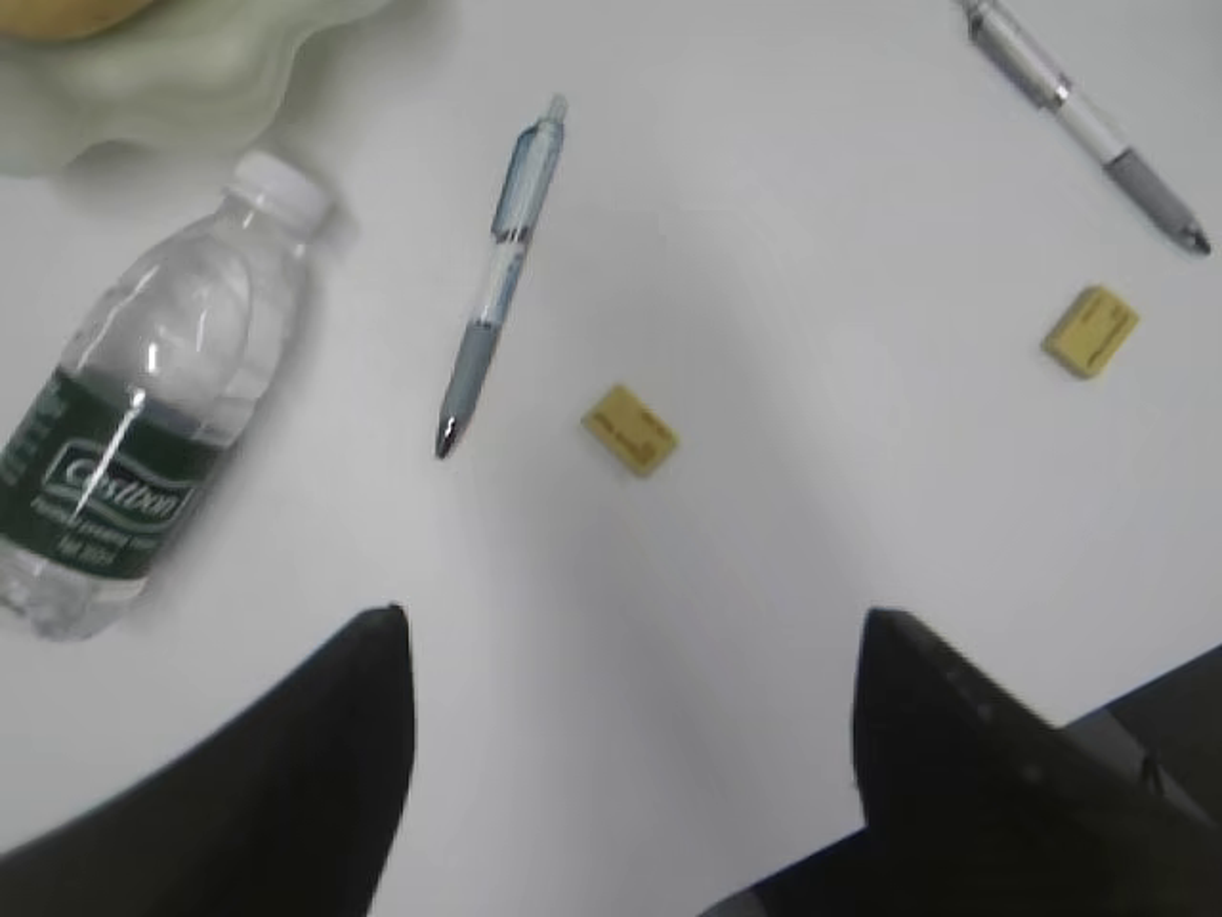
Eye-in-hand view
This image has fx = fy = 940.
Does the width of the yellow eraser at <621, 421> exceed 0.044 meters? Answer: No.
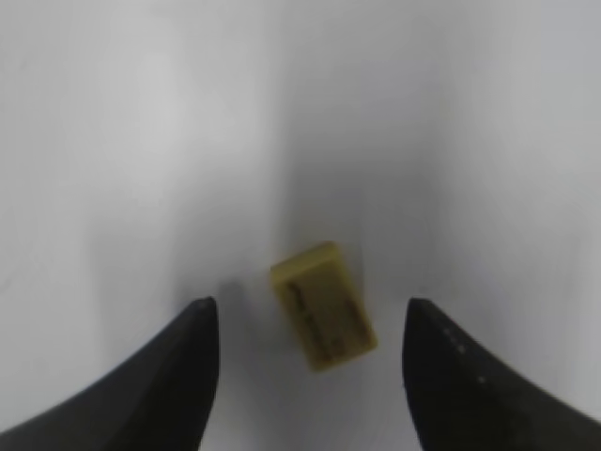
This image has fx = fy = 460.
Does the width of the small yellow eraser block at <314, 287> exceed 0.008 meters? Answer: Yes.
